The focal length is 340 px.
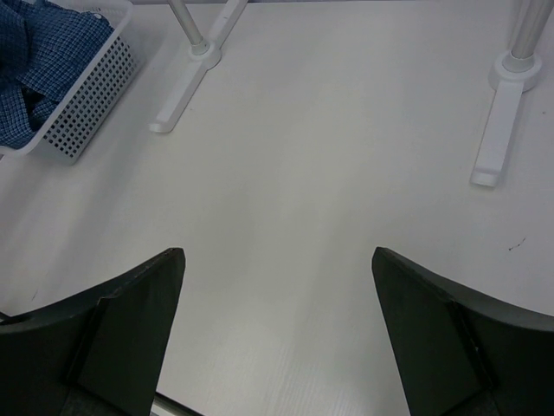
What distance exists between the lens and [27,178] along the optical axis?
654 mm

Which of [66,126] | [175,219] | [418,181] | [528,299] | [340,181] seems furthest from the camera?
[66,126]

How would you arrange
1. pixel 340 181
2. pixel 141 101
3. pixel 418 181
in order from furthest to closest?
pixel 141 101 → pixel 340 181 → pixel 418 181

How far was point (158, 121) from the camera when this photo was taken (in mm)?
589

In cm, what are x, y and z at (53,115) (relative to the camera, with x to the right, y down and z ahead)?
(-36.5, -15.4, 53.8)

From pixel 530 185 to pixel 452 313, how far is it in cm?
42.1

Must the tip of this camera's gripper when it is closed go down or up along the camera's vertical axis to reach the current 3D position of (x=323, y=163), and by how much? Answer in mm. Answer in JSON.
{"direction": "up", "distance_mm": 90}

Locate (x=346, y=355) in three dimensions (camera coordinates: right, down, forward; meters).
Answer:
(0.076, 0.165, 0.387)

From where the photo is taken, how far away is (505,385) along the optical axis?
0.06 m

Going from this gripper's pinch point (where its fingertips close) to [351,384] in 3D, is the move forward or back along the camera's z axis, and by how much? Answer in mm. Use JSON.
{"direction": "forward", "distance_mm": 225}

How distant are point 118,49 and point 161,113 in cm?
14.5

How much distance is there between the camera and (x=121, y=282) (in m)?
0.10

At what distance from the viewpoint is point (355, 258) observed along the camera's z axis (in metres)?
0.43

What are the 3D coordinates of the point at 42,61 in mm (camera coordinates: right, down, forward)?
(-394, -248, 555)

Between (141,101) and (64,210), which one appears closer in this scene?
(64,210)

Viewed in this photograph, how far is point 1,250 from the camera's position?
1.958 feet

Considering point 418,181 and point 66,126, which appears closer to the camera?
point 418,181

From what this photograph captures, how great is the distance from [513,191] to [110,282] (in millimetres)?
457

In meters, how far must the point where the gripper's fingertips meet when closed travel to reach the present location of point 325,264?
0.30

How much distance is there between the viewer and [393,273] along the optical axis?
125 millimetres

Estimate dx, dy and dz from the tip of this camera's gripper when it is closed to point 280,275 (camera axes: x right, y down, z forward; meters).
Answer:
(0.002, 0.064, 0.296)

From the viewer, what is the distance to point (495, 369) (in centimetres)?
6.6

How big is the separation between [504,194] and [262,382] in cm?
37.0

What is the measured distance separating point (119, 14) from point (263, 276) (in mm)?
567

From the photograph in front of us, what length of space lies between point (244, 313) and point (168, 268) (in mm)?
325

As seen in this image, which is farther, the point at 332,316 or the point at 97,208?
the point at 97,208

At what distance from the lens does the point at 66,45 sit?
1.847 feet
